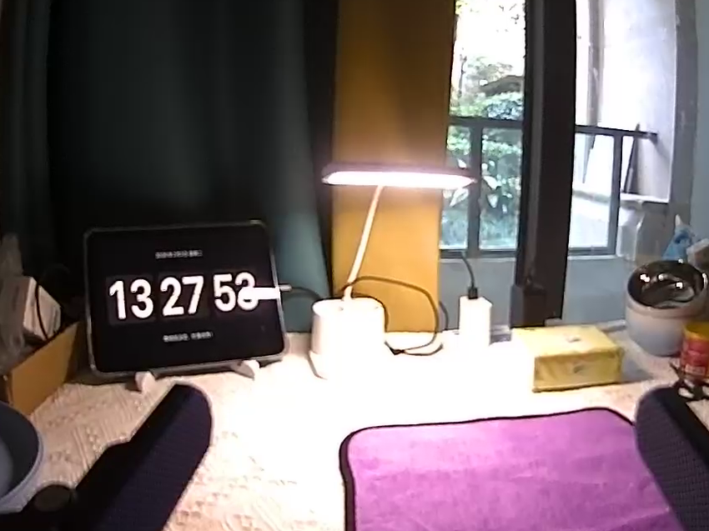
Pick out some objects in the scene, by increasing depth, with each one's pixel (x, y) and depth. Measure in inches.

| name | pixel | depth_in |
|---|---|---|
| black tablet | [164, 298] | 22.4 |
| yellow tissue pack | [563, 358] | 22.7 |
| white desk lamp | [348, 335] | 25.2 |

